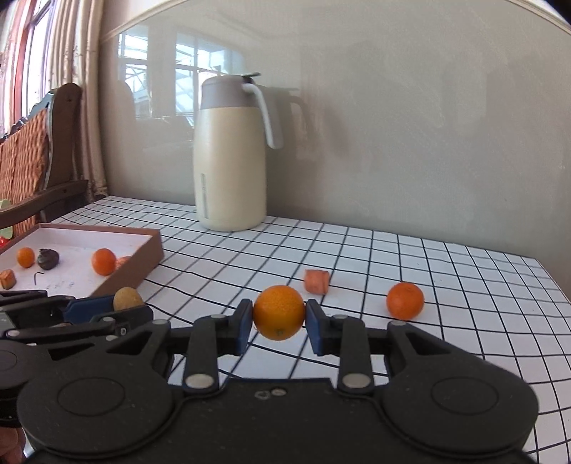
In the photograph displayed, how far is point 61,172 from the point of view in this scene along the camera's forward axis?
0.62m

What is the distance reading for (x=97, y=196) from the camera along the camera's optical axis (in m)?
0.74

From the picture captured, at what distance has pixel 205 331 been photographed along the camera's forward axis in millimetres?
84

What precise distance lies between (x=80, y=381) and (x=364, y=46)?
559 mm

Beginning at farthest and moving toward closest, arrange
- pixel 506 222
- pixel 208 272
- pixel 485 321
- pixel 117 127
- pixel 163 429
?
pixel 117 127 > pixel 506 222 > pixel 208 272 > pixel 485 321 > pixel 163 429

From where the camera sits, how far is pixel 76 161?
2.209 ft

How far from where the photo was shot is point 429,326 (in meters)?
0.25

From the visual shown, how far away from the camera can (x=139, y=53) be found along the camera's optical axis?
537 mm

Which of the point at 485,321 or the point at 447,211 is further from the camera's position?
the point at 447,211

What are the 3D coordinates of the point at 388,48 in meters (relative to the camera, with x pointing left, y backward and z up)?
(-0.200, -0.364, 0.357)

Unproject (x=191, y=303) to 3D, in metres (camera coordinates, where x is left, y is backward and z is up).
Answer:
(0.102, -0.292, -0.070)

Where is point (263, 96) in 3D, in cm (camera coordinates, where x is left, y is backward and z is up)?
(2.5, -37.1, 22.7)

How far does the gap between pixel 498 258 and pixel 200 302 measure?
20.02 inches

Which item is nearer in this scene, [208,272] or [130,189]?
[208,272]

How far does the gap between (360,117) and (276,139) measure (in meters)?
0.17

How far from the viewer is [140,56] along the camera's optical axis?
540 mm

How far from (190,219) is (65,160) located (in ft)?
1.82

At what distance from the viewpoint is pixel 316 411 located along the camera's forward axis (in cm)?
4.8

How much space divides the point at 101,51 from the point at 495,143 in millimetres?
1132

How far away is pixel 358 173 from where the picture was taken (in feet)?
1.59

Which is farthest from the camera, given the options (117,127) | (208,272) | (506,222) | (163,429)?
(117,127)

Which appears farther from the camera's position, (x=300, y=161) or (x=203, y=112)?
(x=300, y=161)

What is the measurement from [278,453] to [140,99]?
0.81 m
